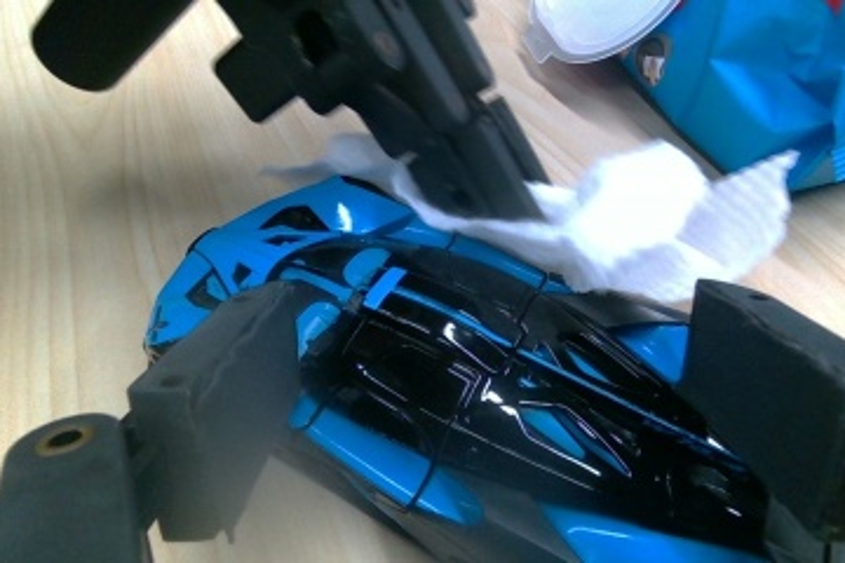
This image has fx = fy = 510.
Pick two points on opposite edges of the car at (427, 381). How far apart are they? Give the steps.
True size ≈ 12.1 cm
Opposite edges: (171, 276), (764, 519)
Size in pixels = sqrt((764 - 171)^2 + (519 - 276)^2) = 641 px
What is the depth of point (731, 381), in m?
0.075
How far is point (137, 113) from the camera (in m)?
0.202
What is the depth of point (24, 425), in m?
0.120
